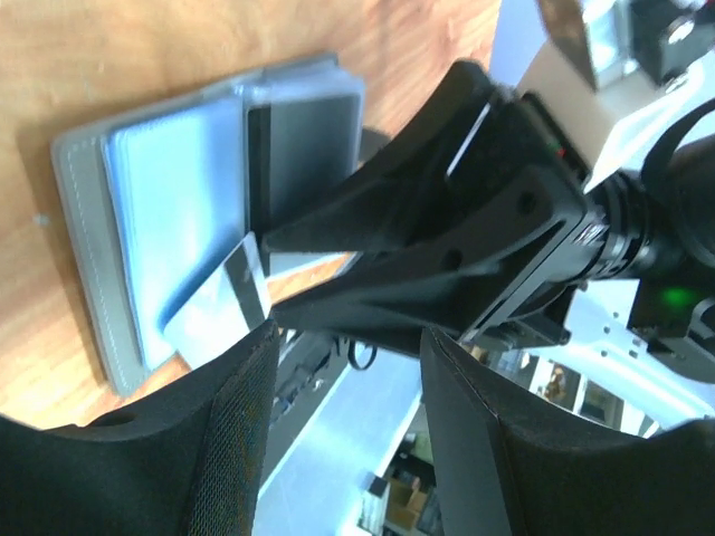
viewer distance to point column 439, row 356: 4.5 in
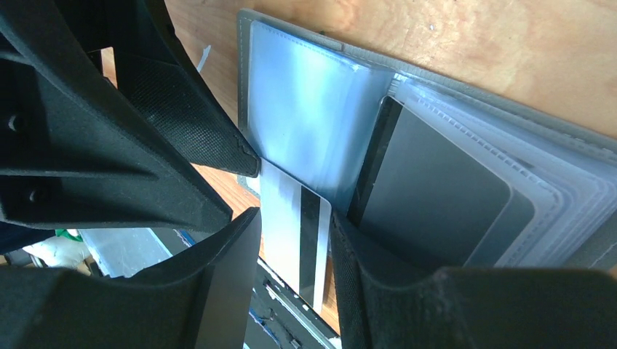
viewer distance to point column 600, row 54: 3.0 in
